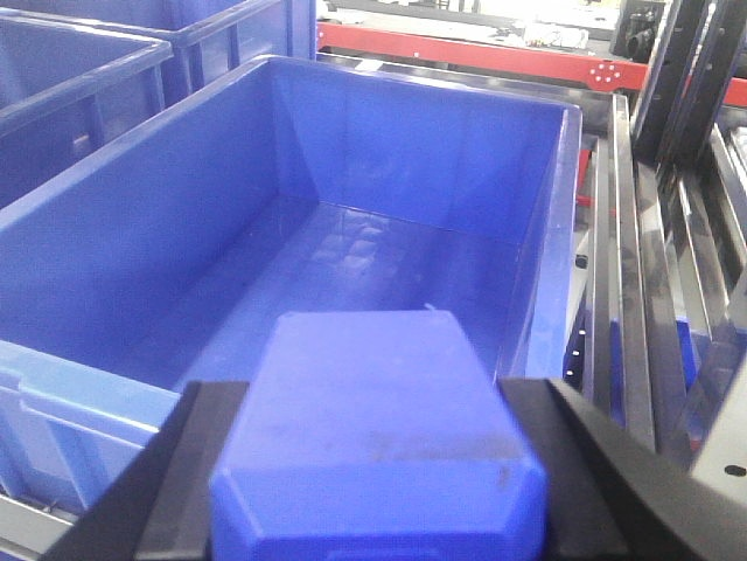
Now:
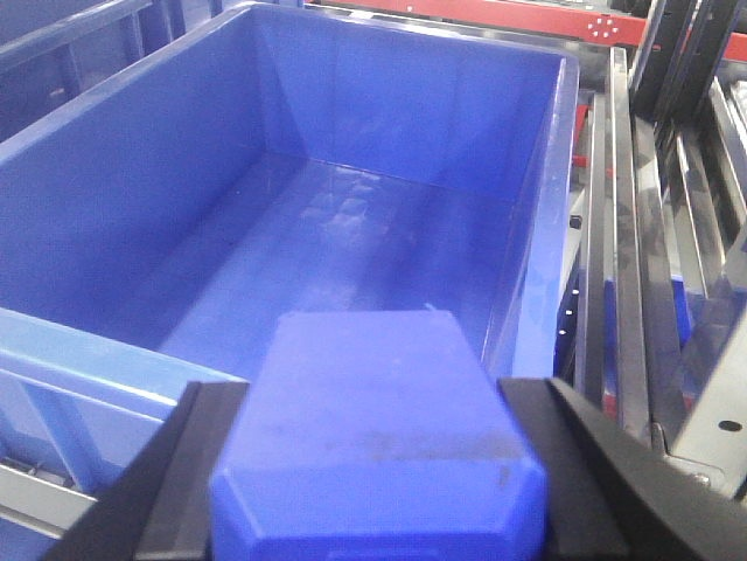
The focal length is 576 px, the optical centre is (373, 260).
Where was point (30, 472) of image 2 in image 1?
[45, 510]
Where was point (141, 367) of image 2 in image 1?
[164, 408]
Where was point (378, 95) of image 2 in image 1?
[388, 142]
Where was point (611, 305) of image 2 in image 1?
[617, 346]
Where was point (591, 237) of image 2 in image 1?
[596, 279]
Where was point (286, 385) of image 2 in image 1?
on the gripper
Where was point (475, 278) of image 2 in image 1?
[483, 320]
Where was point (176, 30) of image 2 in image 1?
[195, 80]
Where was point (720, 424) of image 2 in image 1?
[726, 469]
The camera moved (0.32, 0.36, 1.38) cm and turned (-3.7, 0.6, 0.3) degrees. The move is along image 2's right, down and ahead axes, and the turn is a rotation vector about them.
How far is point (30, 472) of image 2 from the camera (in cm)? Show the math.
Match in image 1: (45, 510)
Lens distortion: small
Corrected for the turn = (45, 510) rotated by (3.7, -0.6, -0.3) degrees = (47, 470)
Parallax in x = 47 - 30 = 17 px
Pixels from centre = 47 - 373 = -326 px
Depth = (focal length * move right - pixels from centre * move ahead) / parallax = (576 * 0.32 - (-326) * 1.38) / 17 = (184.32 - (-449.88)) / 17 = 634.2 / 17 = 37.3 cm
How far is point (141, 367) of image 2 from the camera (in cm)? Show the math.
Match in image 1: (164, 408)
Lens distortion: small
Corrected for the turn = (164, 408) rotated by (3.7, -0.6, -0.3) degrees = (161, 371)
Parallax in x = 161 - 141 = 20 px
Pixels from centre = 161 - 373 = -212 px
Depth = (focal length * move right - pixels from centre * move ahead) / parallax = (576 * 0.32 - (-212) * 1.38) / 20 = (184.32 - (-292.56)) / 20 = 476.88 / 20 = 23.8 cm
